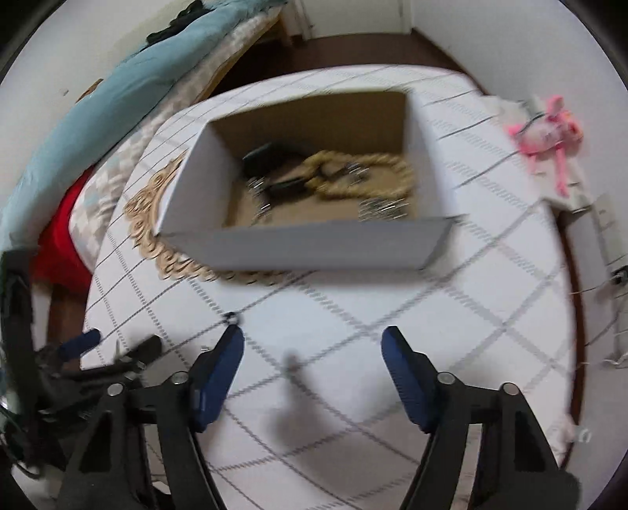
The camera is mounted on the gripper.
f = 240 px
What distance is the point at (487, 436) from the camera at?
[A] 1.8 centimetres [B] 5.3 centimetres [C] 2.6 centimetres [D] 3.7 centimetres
B
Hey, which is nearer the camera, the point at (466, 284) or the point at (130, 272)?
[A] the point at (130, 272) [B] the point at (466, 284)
B
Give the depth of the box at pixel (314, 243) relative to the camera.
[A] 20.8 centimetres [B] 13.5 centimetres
B
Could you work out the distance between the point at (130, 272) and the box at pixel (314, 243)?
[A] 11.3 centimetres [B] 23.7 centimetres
B
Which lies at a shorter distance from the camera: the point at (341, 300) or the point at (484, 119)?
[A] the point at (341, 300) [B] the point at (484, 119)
A
